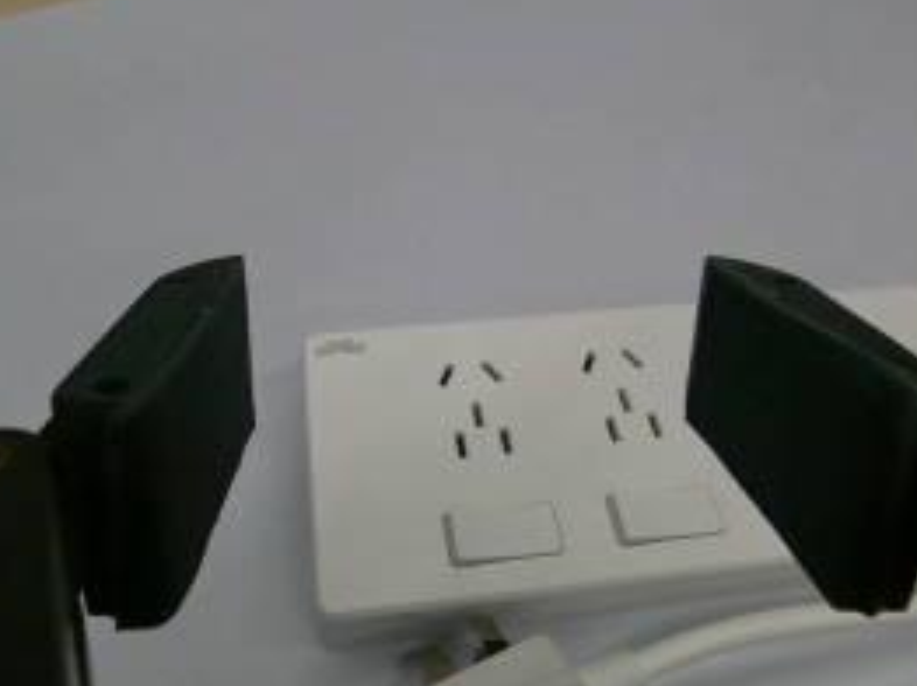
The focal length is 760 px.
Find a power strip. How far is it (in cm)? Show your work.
Location: (523, 495)
Opposite edges: (536, 321), (564, 610)
Size in pixels = sqrt((564 - 536)^2 + (610 - 321)^2) = 290 px
Physical size ≈ 8.6 cm
Distance from the camera = focal length * physical size / size in pixels = 760 * 8.6 / 290 = 22.5 cm
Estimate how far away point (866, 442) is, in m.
0.078
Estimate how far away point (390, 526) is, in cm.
19.9
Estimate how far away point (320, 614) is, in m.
0.187
